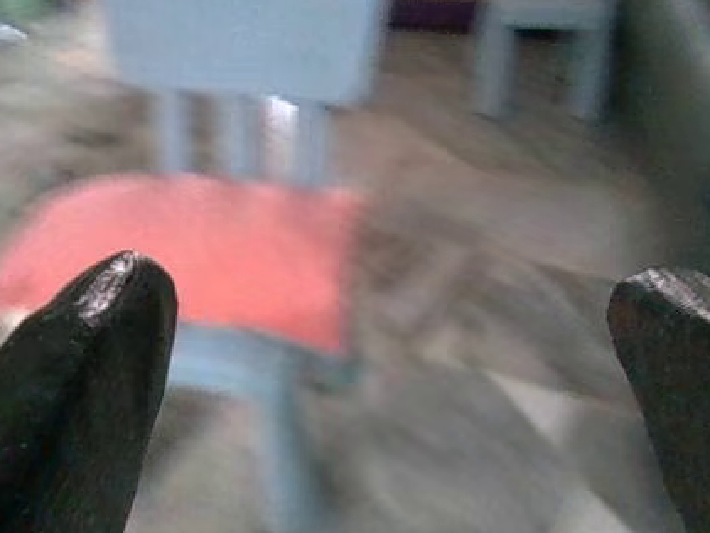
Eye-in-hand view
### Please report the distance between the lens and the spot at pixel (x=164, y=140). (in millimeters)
About 860 mm.

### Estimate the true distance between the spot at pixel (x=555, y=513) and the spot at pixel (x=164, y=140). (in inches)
About 26 in.

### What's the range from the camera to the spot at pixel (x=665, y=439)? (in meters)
About 0.09 m.

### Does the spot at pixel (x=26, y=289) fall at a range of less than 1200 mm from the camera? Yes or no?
Yes.

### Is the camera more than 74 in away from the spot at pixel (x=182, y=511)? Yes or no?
No.

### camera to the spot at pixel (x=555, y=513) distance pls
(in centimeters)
About 86 cm.

